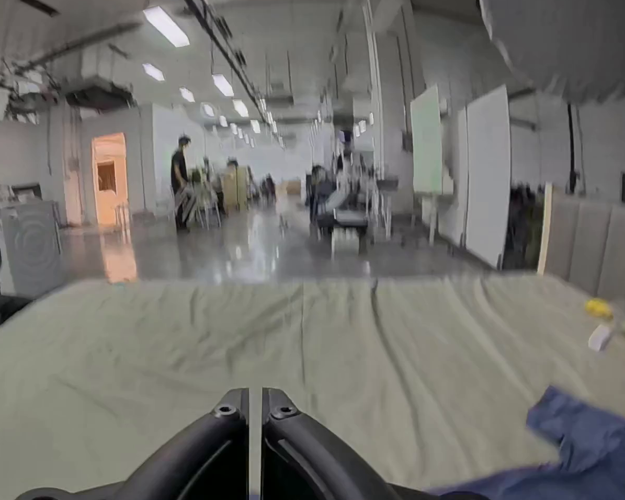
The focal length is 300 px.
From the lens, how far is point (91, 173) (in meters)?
5.843

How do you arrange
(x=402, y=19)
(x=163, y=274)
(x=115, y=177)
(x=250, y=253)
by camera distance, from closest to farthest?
(x=163, y=274)
(x=250, y=253)
(x=402, y=19)
(x=115, y=177)

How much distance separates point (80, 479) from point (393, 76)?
6789mm

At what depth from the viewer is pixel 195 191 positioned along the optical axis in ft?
18.499

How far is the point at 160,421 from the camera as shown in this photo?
350 mm

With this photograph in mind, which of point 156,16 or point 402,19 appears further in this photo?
point 402,19

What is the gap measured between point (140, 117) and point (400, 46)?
6.095 meters

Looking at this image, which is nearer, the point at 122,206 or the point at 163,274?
the point at 163,274

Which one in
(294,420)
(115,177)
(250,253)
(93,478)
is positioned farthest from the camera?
(115,177)

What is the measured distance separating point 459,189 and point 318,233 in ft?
7.090

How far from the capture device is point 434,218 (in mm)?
4084

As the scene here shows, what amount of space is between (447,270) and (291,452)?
10.201ft

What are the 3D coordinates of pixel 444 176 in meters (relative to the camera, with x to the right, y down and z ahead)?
(1.746, -0.950, 3.642)

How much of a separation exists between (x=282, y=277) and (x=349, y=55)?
6205 millimetres

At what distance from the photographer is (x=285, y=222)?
5514 millimetres

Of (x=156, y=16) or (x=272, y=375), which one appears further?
(x=156, y=16)

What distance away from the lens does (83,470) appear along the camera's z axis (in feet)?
0.738

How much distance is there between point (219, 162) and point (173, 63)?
2890 mm

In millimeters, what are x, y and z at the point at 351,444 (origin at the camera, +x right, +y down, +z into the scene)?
(64, 259, 346)

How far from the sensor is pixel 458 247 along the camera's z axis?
3653 millimetres

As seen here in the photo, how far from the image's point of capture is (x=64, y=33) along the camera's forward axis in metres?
3.324

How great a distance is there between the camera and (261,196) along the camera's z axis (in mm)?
6956

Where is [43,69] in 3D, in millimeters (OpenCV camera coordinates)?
(-5698, -4250, 3910)
